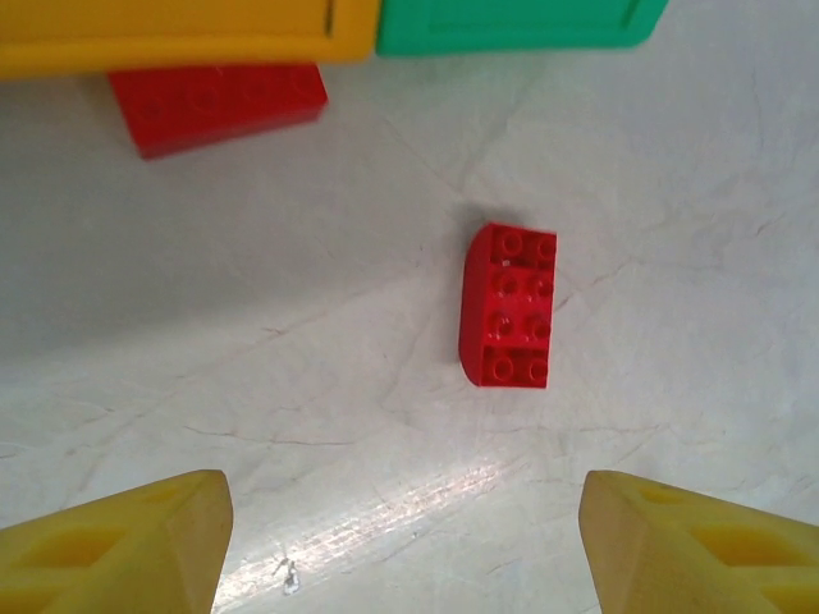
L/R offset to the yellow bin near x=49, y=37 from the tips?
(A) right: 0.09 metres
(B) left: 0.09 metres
B
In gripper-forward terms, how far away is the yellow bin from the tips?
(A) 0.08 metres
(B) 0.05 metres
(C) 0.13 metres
A
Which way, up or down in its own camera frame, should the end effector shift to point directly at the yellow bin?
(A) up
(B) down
A
